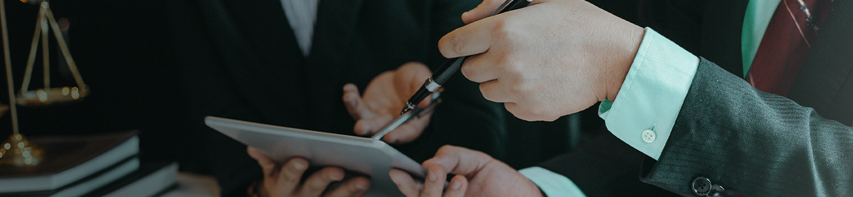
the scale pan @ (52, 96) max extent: 80 mm
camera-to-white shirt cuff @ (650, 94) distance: 323 mm
